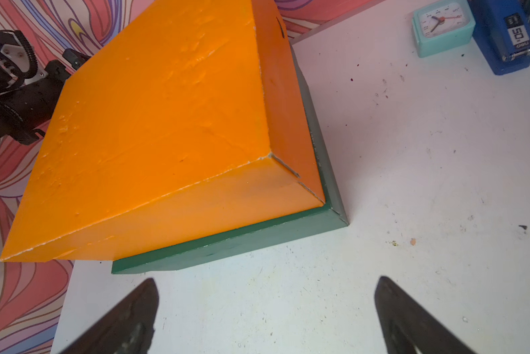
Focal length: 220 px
[INFO] gripper line to the teal clock at x=444, y=22, vertical (wrist cam): 0.111 m up
[INFO] end effector approach distance the blue stapler at x=504, y=38: 0.241 m
[INFO] the teal clock at x=444, y=22 approach depth from the jaw tips: 0.306 m
[INFO] Euclidean distance to the dark green shoebox at x=319, y=220 from fingertips: 0.158 m
[INFO] gripper lateral delta to the teal clock at x=444, y=22: 0.247 m to the right
